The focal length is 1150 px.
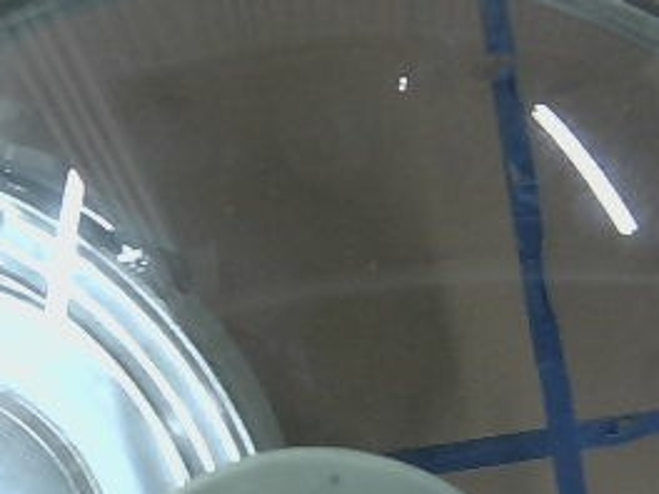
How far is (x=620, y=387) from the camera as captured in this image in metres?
0.398

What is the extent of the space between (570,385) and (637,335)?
0.093ft

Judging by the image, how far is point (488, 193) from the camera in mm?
399

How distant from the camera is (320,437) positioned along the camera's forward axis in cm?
38.9

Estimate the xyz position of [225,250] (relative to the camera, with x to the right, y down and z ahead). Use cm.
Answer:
(-3.4, 0.1, 38.3)

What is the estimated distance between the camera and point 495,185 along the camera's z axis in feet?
1.310

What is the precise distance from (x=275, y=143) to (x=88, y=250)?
145mm

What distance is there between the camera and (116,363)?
0.248m

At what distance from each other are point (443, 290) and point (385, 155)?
0.162 feet

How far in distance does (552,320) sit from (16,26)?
0.800ft

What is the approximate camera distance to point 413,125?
39.2 centimetres

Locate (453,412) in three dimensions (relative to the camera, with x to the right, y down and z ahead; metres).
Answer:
(0.042, 0.056, 0.393)

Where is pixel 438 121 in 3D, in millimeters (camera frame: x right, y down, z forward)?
(36, -42, 394)

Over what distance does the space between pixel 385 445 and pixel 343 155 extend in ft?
0.323

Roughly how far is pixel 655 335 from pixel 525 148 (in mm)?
77

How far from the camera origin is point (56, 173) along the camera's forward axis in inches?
8.69

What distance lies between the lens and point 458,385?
15.51 inches

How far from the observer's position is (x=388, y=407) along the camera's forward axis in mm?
392
